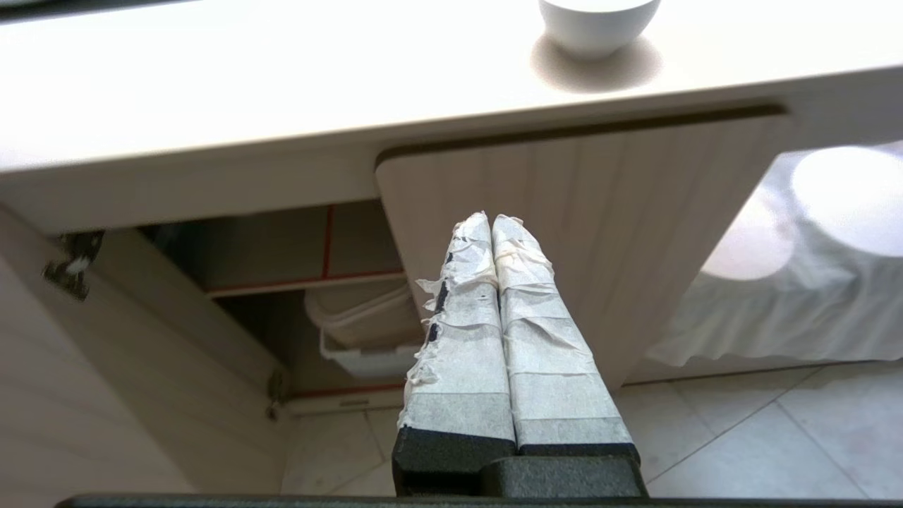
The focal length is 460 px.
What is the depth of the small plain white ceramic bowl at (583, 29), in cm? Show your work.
Physical span ~ 8.0 cm
Edges: (546, 29), (643, 29)
Span in the image = 643 - 546 = 97 px
Distance from the camera = focal length * physical span / span in the image = 460 * 8.0 / 97 = 37.9 cm
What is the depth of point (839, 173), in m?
0.86
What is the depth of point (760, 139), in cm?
44.5
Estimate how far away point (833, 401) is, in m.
1.09
